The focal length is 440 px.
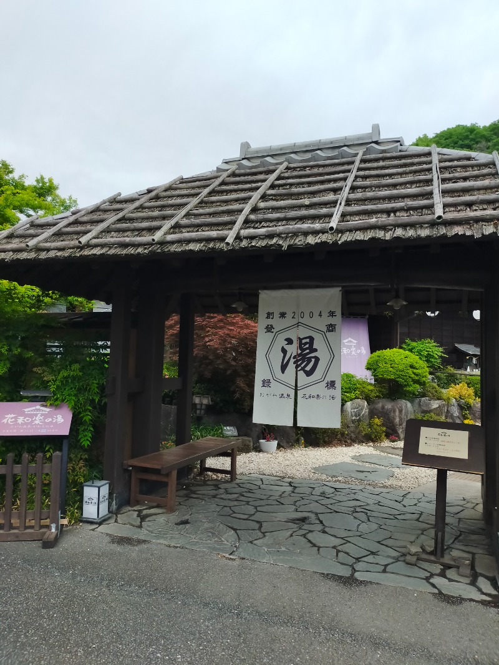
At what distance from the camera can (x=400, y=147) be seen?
764 cm

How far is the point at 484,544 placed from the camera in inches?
206

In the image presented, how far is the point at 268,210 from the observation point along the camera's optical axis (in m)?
5.42

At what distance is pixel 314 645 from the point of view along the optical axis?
319 centimetres

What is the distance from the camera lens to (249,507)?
6520 mm

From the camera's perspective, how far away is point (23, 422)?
5637mm

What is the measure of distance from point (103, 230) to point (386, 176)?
3.78 meters

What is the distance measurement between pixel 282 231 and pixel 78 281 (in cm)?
421

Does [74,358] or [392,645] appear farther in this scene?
[74,358]

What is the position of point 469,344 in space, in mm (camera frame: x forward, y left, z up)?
(22109, -10986, -606)

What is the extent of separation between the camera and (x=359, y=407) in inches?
540

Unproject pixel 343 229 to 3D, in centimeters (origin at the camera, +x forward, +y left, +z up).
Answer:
(442, -94, 102)

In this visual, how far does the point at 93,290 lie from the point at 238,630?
5.89 meters

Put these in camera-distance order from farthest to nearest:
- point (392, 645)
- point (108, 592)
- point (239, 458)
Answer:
point (239, 458), point (108, 592), point (392, 645)

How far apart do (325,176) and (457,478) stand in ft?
22.2

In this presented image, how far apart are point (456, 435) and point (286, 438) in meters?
7.70

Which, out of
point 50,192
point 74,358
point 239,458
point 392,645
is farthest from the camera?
point 50,192

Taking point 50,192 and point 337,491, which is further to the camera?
point 50,192

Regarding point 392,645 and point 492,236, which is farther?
point 492,236

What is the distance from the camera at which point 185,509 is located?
20.3 ft

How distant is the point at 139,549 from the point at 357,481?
5.08m

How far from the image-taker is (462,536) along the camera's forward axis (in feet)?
18.2

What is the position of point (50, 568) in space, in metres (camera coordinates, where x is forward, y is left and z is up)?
(4.29, 1.93, -2.28)
